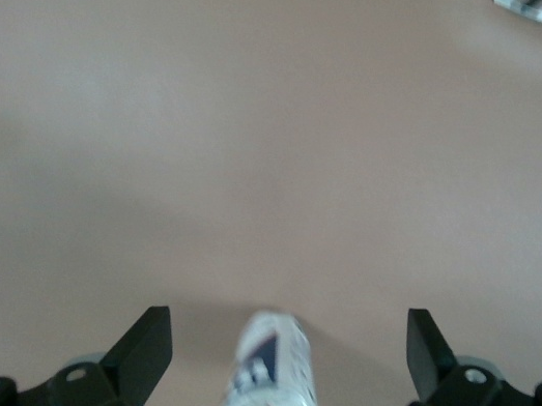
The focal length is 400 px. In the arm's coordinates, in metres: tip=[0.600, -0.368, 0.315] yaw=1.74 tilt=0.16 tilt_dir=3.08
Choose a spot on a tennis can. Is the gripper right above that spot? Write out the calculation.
Tennis can: pixel (272, 373)
Going straight down, the gripper lands at: (297, 248)
Offset right in the image ~ -0.022 m
Offset up in the image ~ -0.088 m
Image right, in the arm's axes = (cos(yaw), sin(yaw)) = (cos(1.74), sin(1.74)) = (-0.168, 0.986)
Image up, in the arm's axes = (-sin(yaw), cos(yaw)) = (-0.986, -0.168)
Move = offset right * image right + offset up * image up = -0.022 * (-0.168, 0.986) + (-0.088) * (-0.986, -0.168) = (0.090, -0.007) m
Goal = tip + move = (0.600, -0.368) + (0.090, -0.007) = (0.690, -0.375) m
Length of the move = sqrt(0.090**2 + (-0.007)**2) = 0.090 m
Lined up (within 0.02 m)? 0.090 >= 0.02, so no
